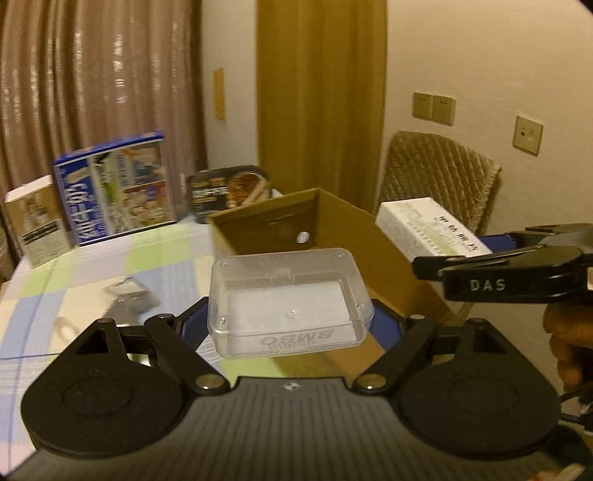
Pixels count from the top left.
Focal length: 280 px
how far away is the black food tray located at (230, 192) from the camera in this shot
~64.2 cm
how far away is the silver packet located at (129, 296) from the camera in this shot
~38.2 cm
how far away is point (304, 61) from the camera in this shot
~71.1 cm
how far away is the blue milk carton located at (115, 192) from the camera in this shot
~54.1 cm
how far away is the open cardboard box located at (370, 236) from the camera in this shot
~42.0 cm
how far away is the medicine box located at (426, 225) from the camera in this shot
~23.4 cm
